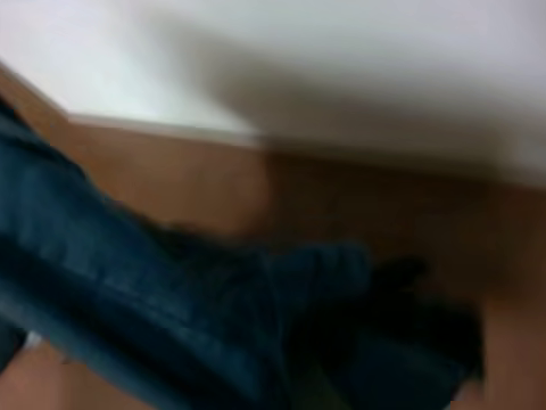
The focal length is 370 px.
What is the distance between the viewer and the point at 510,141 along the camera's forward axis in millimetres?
465

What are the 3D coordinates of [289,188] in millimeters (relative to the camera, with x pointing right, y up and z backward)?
(27, 28, -620)

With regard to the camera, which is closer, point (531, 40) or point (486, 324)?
point (531, 40)

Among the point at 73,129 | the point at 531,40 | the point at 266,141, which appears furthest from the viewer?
the point at 73,129

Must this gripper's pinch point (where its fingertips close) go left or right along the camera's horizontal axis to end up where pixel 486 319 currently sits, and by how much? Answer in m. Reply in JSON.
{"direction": "right", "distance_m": 0.253}

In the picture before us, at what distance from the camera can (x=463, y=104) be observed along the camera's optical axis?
43.6 centimetres

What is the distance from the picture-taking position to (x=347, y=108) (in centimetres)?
52.6

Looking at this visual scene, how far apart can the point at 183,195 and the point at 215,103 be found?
0.184m

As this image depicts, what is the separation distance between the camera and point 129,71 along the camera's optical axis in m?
0.659

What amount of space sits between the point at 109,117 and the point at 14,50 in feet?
0.761

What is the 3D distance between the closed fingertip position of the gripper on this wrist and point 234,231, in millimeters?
532

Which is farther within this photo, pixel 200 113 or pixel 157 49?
pixel 200 113

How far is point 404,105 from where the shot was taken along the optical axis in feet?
1.561

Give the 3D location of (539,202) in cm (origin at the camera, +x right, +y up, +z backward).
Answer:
(33.6, 0.4, -46.8)

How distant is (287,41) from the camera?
1.472 ft

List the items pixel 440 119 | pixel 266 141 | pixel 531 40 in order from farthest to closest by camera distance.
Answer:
pixel 266 141, pixel 440 119, pixel 531 40

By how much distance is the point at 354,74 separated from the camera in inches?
18.05

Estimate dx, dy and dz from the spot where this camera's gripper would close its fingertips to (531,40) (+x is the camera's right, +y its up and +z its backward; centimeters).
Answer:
(23.7, 18.3, -24.1)

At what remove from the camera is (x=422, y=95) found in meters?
0.447

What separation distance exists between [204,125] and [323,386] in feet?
2.402

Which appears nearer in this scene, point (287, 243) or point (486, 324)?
point (486, 324)

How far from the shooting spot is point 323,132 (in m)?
0.607

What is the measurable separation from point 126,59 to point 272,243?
0.400 metres

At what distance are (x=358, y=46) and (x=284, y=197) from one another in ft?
0.892

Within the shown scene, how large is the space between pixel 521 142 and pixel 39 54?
33.80 inches

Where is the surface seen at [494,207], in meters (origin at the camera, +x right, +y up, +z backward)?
(0.289, -0.004, -0.486)

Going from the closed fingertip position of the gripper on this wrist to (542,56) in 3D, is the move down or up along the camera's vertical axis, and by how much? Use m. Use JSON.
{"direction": "up", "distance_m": 0.173}
